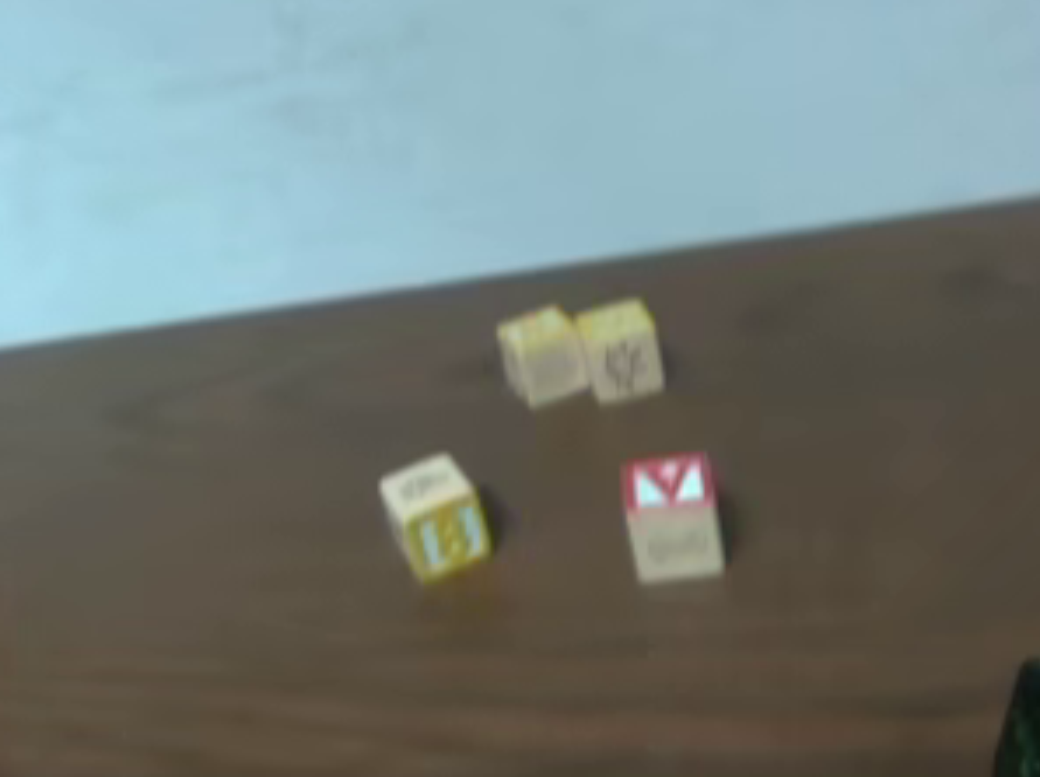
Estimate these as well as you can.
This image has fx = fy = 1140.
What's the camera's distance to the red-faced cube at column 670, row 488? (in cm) 37.9 centimetres
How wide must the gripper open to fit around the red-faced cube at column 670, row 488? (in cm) 2.9 centimetres
